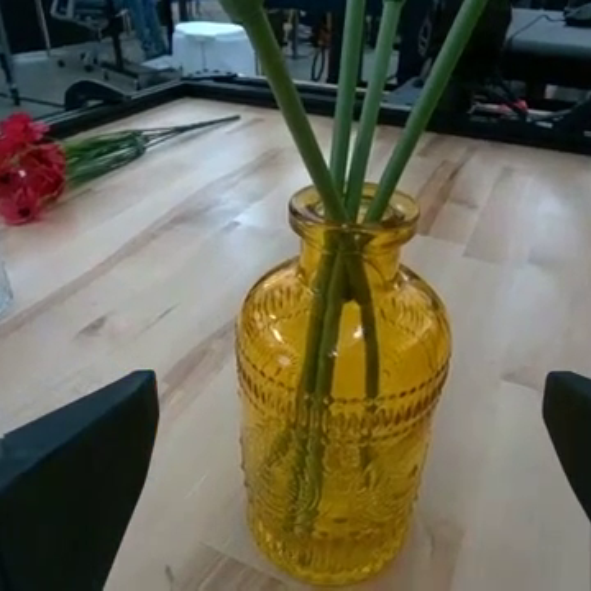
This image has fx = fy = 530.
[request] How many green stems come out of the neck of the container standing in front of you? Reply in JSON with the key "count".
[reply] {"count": 4}
[request] Suppose you drive the end effector forward by 5 cm. Would you still come up short of the yellow vase near <337, 394>? True or false?
[reply] False.
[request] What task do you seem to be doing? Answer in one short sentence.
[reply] I seem to be arranging flowers in a vase.
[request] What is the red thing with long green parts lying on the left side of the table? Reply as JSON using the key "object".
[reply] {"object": "bunch of red flowers"}
